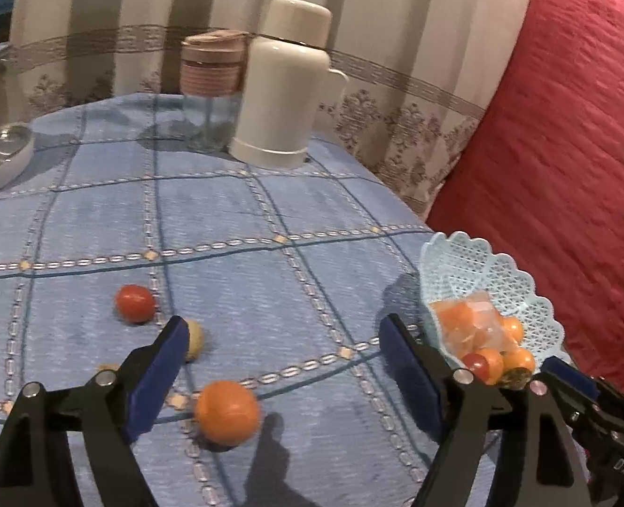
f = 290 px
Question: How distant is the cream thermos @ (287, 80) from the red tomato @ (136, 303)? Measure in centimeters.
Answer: 30.8 cm

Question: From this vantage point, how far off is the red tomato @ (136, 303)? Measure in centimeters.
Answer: 16.8 cm

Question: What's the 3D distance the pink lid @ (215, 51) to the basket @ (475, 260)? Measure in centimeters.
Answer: 40.1 cm

